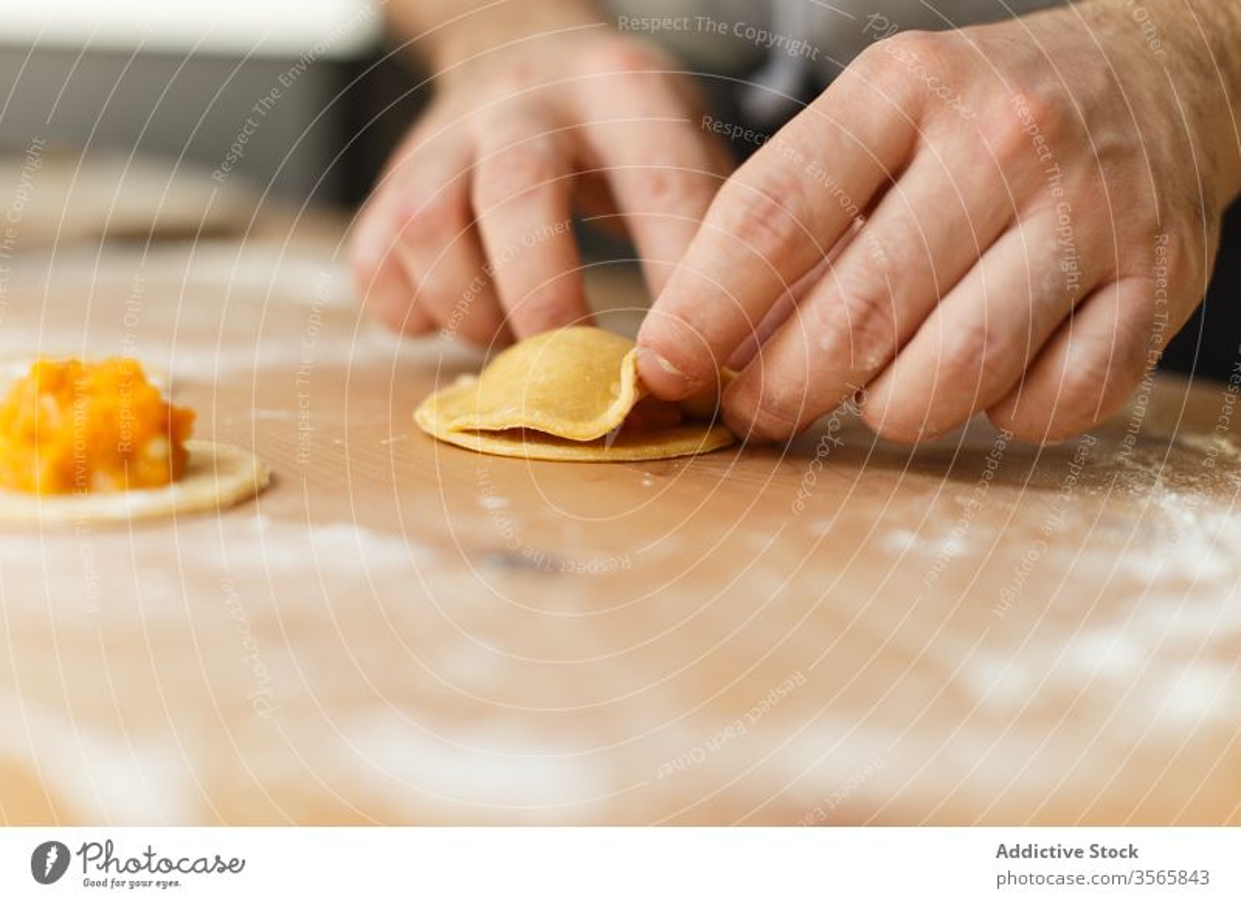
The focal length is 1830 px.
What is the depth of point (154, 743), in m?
0.298
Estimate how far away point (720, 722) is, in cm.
30.9
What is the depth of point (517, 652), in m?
0.327
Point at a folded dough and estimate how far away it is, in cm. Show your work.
Location: (570, 404)
Opposite edges: (430, 397), (734, 438)
Apparent size = sqrt((734 - 430)**2 + (438 - 397)**2) = 307 px
Real size ~ 7.2 cm
Distance from the camera = focal length * real size / apparent size = 1830 * 7.2 / 307 = 42.9 cm
